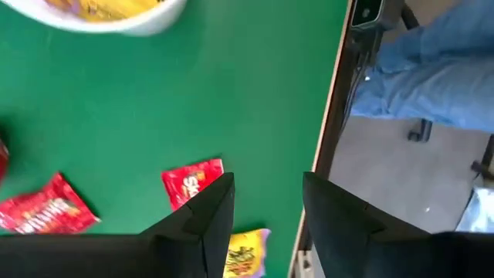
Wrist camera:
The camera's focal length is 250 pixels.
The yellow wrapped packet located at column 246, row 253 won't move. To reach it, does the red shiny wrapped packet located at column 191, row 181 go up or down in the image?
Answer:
Down.
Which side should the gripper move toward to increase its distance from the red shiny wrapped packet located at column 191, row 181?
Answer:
Right.
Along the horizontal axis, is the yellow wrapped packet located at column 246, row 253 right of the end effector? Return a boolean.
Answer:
False
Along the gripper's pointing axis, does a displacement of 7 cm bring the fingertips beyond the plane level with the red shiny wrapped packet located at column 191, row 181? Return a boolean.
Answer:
False
